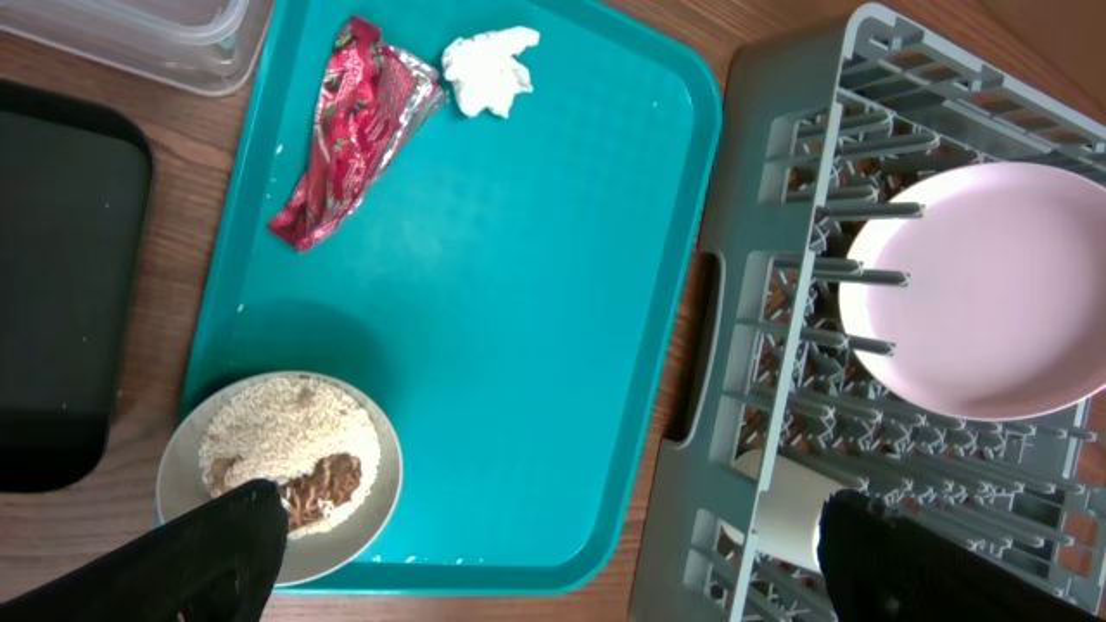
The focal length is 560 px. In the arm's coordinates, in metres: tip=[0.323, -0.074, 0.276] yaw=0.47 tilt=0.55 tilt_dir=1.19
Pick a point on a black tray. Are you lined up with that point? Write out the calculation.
Black tray: pixel (75, 149)
Spot straight below the gripper: (365, 321)
Gap right in the picture ≈ -0.139 m
Gap up in the picture ≈ 0.094 m
Picture right, in the arm's axes = (cos(yaw), sin(yaw)) = (cos(0.47), sin(0.47)) = (0.892, 0.453)
Picture up, in the arm's axes = (-sin(yaw), cos(yaw)) = (-0.453, 0.892)
Move = gap right × picture right + gap up × picture up = -0.139 × (0.892, 0.453) + 0.094 × (-0.453, 0.892) = (-0.167, 0.021) m
New position = tip + move = (0.323, -0.074) + (-0.167, 0.021) = (0.156, -0.053) m
Distance to move = √((-0.167)² + 0.021²) = 0.168 m
Lined up (within 0.02 m)? 0.168 ≥ 0.02, so no
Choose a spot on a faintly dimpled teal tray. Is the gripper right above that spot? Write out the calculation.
Faintly dimpled teal tray: pixel (481, 299)
Spot straight below the gripper: (365, 321)
Gap right in the picture ≈ 0.075 m
Gap up in the picture ≈ 0.011 m
Picture right, in the arm's axes = (cos(yaw), sin(yaw)) = (cos(0.47), sin(0.47)) = (0.892, 0.453)
Picture up, in the arm's axes = (-sin(yaw), cos(yaw)) = (-0.453, 0.892)
Move = gap right × picture right + gap up × picture up = 0.075 × (0.892, 0.453) + 0.011 × (-0.453, 0.892) = (0.062, 0.044) m
New position = tip + move = (0.323, -0.074) + (0.062, 0.044) = (0.385, -0.030) m
Distance to move = √(0.062² + 0.044²) = 0.076 m
Lined up (within 0.02 m)? 0.076 ≥ 0.02, so no
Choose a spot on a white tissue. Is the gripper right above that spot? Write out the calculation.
White tissue: pixel (486, 75)
Spot straight below the gripper: (365, 321)
Gap right in the picture ≈ 0.070 m
Gap up in the picture ≈ 0.151 m
Picture right, in the arm's axes = (cos(yaw), sin(yaw)) = (cos(0.47), sin(0.47)) = (0.892, 0.453)
Picture up, in the arm's axes = (-sin(yaw), cos(yaw)) = (-0.453, 0.892)
Move = gap right × picture right + gap up × picture up = 0.070 × (0.892, 0.453) + 0.151 × (-0.453, 0.892) = (-0.006, 0.166) m
New position = tip + move = (0.323, -0.074) + (-0.006, 0.166) = (0.317, 0.092) m
Distance to move = √((-0.006)² + 0.166²) = 0.166 m
Lined up (within 0.02 m)? 0.166 ≥ 0.02, so no
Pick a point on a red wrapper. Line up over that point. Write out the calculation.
Red wrapper: pixel (382, 94)
Spot straight below the gripper: (365, 321)
Gap right in the picture ≈ 0.010 m
Gap up in the picture ≈ 0.133 m
Picture right, in the arm's axes = (cos(yaw), sin(yaw)) = (cos(0.47), sin(0.47)) = (0.892, 0.453)
Picture up, in the arm's axes = (-sin(yaw), cos(yaw)) = (-0.453, 0.892)
Move = gap right × picture right + gap up × picture up = 0.010 × (0.892, 0.453) + 0.133 × (-0.453, 0.892) = (-0.051, 0.123) m
New position = tip + move = (0.323, -0.074) + (-0.051, 0.123) = (0.272, 0.049) m
Distance to move = √((-0.051)² + 0.123²) = 0.133 m
Lined up already (within 0.02 m)? 0.133 ≥ 0.02, so no
